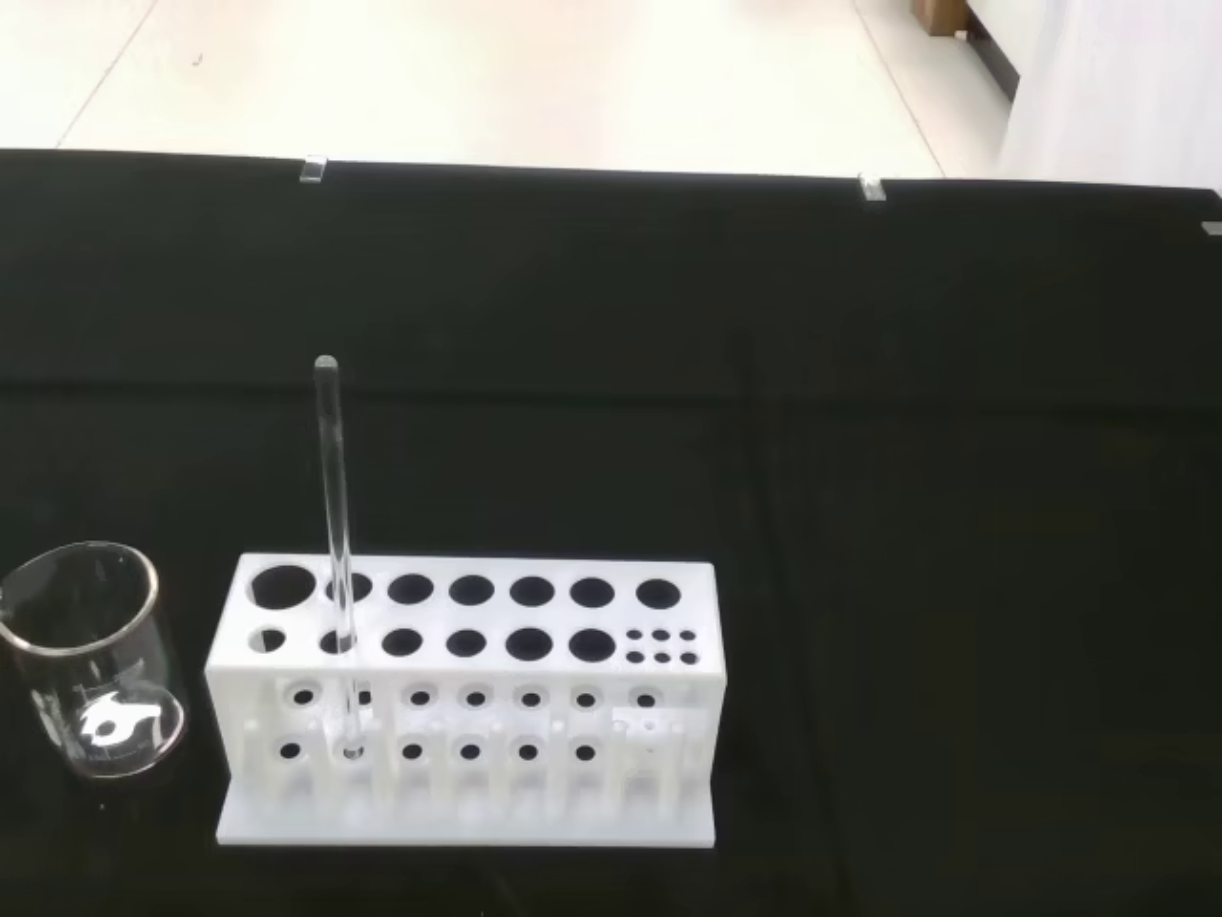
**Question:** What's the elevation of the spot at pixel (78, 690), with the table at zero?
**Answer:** roughly 7.0 cm

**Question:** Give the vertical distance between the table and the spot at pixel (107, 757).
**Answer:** roughly 1.9 cm

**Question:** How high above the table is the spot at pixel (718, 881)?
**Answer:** roughly 0.0 cm

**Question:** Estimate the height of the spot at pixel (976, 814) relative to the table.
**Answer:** roughly 0.0 cm

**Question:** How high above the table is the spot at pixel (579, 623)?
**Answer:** roughly 8.6 cm

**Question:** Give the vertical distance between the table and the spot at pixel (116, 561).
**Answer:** roughly 9.1 cm

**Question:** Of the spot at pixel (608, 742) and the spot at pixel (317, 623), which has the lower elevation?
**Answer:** the spot at pixel (608, 742)

